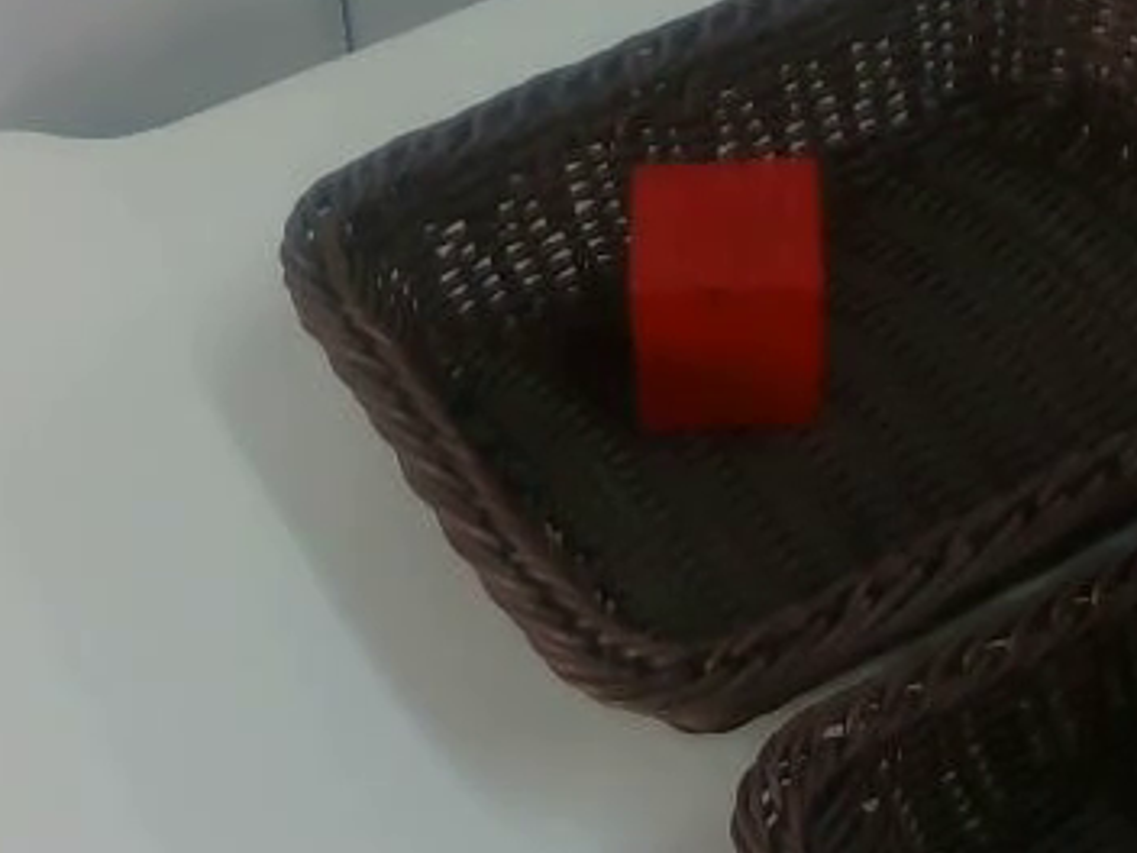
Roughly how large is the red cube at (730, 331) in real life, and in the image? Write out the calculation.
True size ~ 6.7 cm
Edges: (721, 162), (735, 423)
Apparent size = sqrt((735 - 721)**2 + (423 - 162)**2) = 261 px
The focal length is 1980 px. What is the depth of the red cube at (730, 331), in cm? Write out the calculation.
Depth = focal length * true size / apparent size = 1980 * 6.7 / 261 = 50.8 cm
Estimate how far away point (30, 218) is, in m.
0.608
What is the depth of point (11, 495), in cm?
55.1
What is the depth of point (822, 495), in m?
0.522
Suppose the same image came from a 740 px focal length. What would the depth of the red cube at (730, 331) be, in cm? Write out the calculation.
Depth = focal length * true size / apparent size = 740 * 6.7 / 261 = 19.0 cm
